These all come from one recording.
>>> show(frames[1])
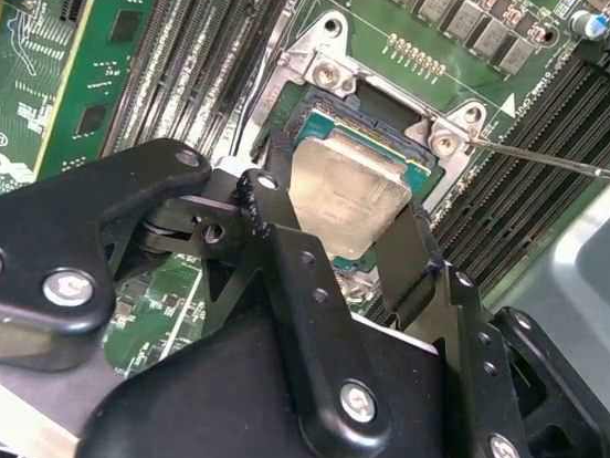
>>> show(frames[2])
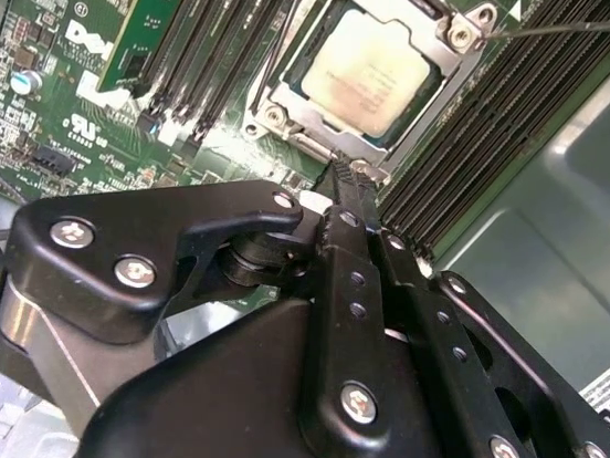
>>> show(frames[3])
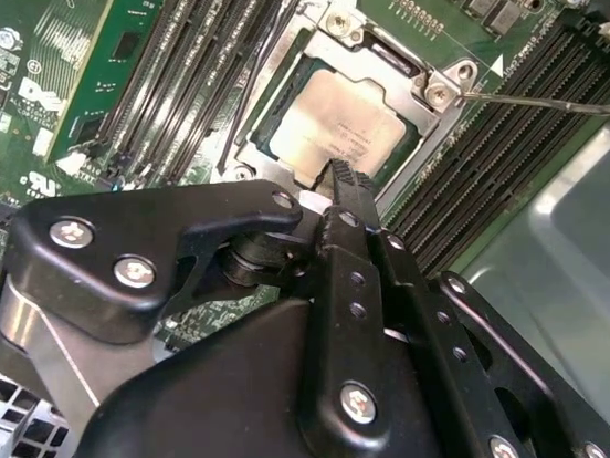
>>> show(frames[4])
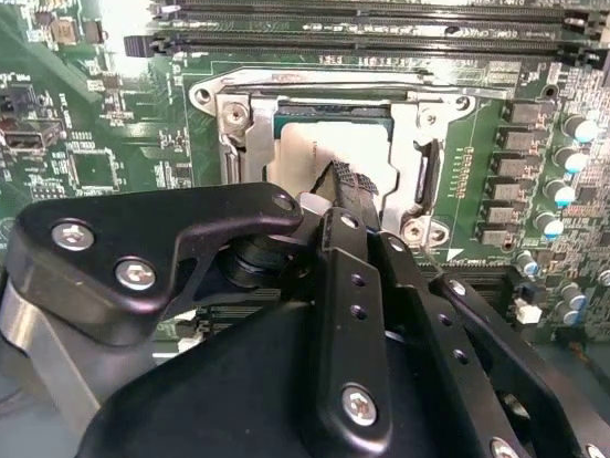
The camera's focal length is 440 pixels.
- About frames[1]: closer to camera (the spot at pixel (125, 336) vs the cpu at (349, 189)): the cpu at (349, 189)
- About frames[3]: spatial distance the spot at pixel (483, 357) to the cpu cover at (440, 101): 10.0 cm
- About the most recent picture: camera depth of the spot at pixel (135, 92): 15.6 cm
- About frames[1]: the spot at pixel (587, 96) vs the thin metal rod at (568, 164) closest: the thin metal rod at (568, 164)
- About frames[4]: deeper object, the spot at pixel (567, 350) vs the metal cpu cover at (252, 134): the spot at pixel (567, 350)
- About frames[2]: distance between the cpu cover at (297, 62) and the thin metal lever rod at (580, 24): 11.7 cm
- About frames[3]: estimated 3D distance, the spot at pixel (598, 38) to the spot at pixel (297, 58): 10.5 cm
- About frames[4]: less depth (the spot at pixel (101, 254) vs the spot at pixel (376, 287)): the spot at pixel (101, 254)
